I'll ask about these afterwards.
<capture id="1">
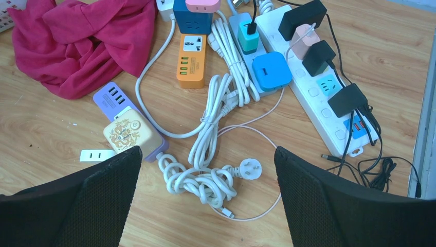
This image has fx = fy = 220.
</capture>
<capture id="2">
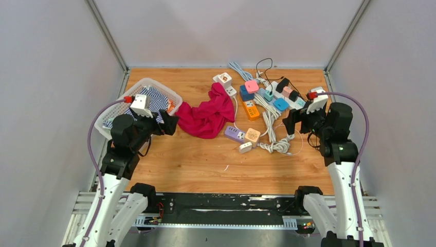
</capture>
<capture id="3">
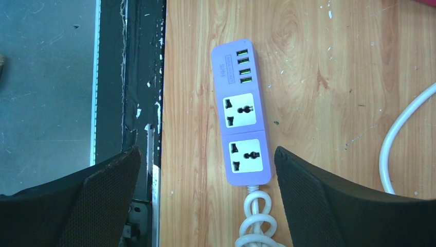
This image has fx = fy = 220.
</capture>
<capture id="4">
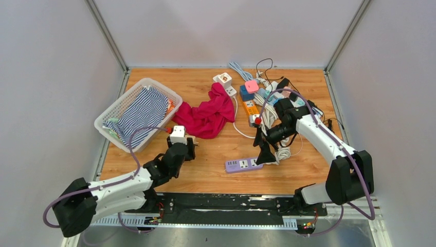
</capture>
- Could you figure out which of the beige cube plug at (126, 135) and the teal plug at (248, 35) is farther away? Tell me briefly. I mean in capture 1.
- The farther one is the teal plug.
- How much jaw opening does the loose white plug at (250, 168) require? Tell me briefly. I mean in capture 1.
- 1.6 inches, roughly.
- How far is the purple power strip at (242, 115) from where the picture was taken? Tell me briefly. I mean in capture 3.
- That's 9.5 inches.
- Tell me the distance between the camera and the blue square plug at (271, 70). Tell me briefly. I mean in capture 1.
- Roughly 15.1 inches from the viewpoint.
